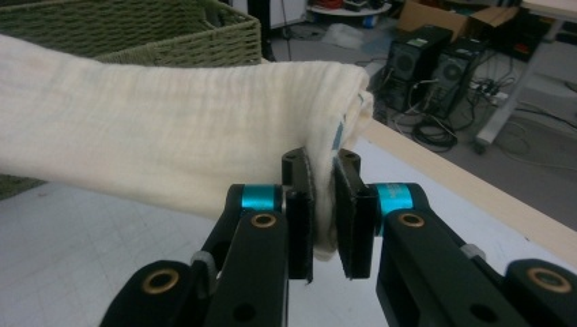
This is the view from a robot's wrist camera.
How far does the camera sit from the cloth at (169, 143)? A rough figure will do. Approx. 15cm.
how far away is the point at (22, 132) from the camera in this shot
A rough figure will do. Approx. 15cm.
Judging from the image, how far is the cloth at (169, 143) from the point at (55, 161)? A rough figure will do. Approx. 6cm.
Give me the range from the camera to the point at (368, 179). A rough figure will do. Approx. 35cm.
